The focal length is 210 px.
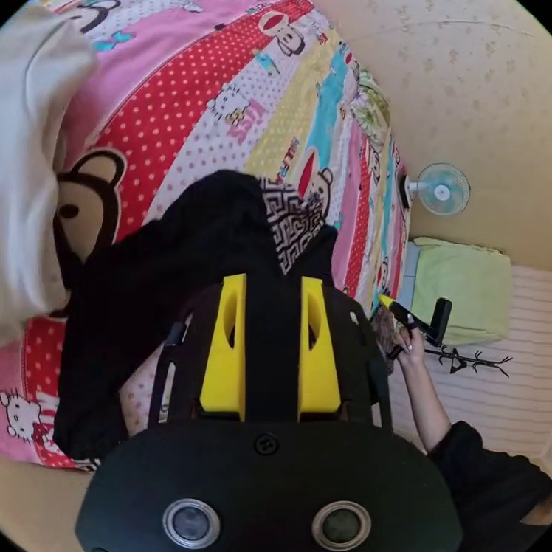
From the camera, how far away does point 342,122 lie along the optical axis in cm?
62.0

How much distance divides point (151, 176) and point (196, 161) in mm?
73

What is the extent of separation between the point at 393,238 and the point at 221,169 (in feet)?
3.51

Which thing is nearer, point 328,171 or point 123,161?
point 123,161

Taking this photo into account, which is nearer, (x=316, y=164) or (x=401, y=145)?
(x=316, y=164)

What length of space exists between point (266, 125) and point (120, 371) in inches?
19.02

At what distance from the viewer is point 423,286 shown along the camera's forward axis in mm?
1857

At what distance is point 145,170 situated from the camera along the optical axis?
220mm

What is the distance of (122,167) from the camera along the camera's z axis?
197 millimetres

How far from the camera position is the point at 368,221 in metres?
0.77

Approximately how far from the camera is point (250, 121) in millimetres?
331

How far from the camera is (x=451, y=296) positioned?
1677 millimetres

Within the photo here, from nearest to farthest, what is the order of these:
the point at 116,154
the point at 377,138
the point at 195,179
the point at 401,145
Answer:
the point at 116,154 < the point at 195,179 < the point at 377,138 < the point at 401,145

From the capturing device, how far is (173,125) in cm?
23.4

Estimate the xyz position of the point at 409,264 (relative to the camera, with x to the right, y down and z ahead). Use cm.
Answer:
(146.6, -13.5, 202.0)

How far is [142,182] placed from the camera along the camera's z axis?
8.67 inches

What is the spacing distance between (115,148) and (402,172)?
1.68 m

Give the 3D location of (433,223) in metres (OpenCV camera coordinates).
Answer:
(1.621, -0.549, 1.749)

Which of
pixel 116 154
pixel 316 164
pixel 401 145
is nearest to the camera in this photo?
pixel 116 154

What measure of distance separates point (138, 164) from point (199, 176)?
0.302 ft

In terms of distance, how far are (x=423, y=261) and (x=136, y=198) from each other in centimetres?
247.3

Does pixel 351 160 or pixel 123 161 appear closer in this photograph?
pixel 123 161

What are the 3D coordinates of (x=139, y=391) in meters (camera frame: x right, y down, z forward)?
(-0.190, 0.158, 0.223)
